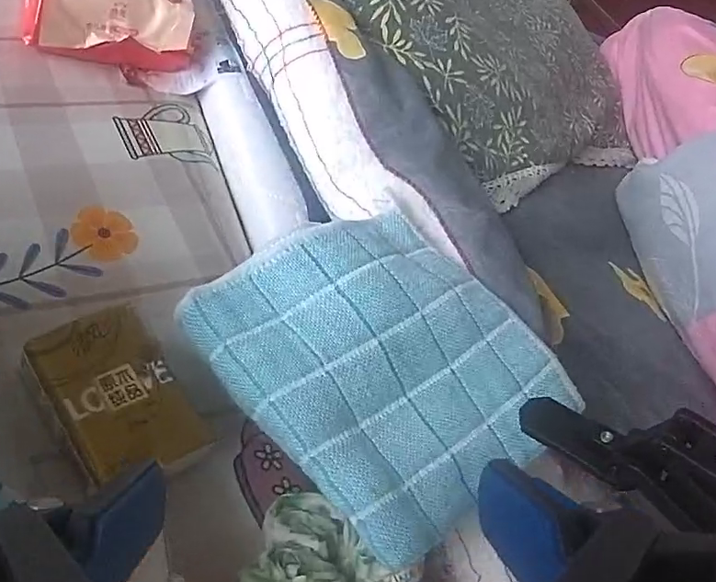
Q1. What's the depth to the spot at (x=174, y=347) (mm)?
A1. 317mm

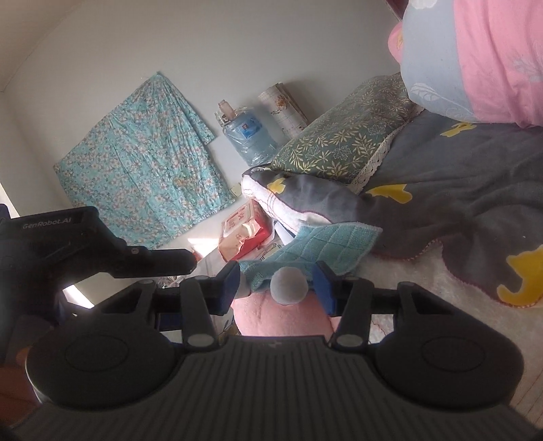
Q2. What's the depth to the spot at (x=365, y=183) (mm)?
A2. 366mm

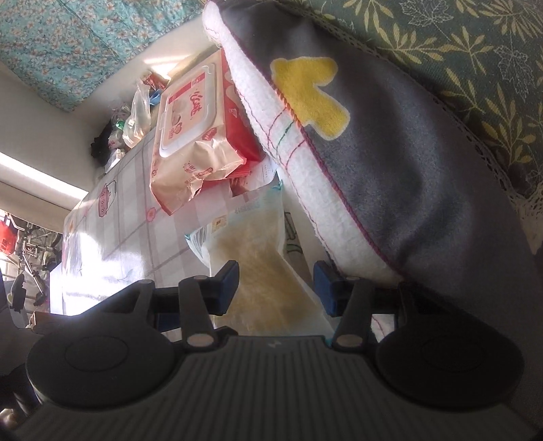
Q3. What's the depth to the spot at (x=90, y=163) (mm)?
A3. 1482mm

